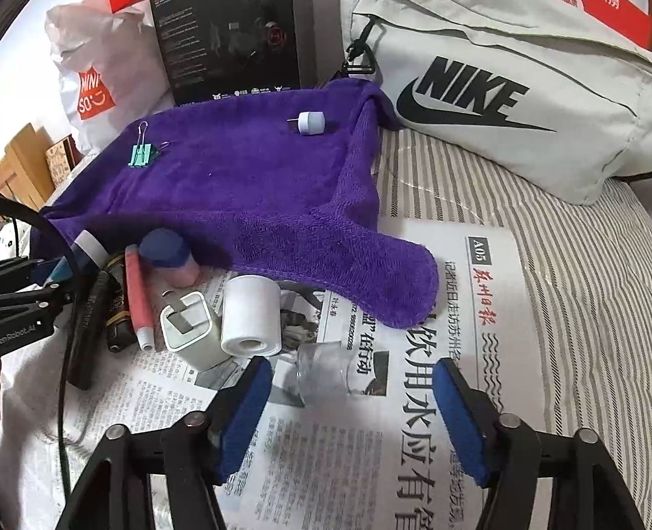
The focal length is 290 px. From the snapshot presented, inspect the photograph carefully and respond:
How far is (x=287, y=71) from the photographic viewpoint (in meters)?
0.32

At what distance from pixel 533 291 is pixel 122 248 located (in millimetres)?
288

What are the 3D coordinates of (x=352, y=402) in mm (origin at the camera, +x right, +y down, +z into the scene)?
(11, 61, 119)

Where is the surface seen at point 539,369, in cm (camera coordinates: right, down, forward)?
(11.0, 5.3, 11.4)

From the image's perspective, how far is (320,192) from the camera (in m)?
0.20

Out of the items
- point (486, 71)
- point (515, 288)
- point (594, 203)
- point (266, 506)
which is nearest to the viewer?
point (266, 506)

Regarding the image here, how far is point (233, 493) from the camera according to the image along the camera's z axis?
92 mm

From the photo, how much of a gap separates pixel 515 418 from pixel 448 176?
0.20 metres

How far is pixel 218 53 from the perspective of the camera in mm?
300

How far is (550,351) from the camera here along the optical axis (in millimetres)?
119

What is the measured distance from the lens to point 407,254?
0.13 meters

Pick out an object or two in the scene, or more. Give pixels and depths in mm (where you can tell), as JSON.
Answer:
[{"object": "white charger plug", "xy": [190, 329], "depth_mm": 119}, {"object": "small clear cup", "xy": [323, 372]}, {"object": "newspaper", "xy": [394, 438], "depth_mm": 105}, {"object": "red tube", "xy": [137, 296], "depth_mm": 149}, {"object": "blue lid", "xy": [169, 253], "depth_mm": 145}, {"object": "white roll", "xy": [251, 315], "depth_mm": 123}]

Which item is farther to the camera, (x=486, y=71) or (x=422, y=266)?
(x=486, y=71)

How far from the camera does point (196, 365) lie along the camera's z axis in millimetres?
127

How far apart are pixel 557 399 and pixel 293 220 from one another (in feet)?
0.54

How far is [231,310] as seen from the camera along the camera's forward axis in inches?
4.90

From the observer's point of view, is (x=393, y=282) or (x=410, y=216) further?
(x=410, y=216)

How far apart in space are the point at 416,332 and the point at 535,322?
0.07 metres
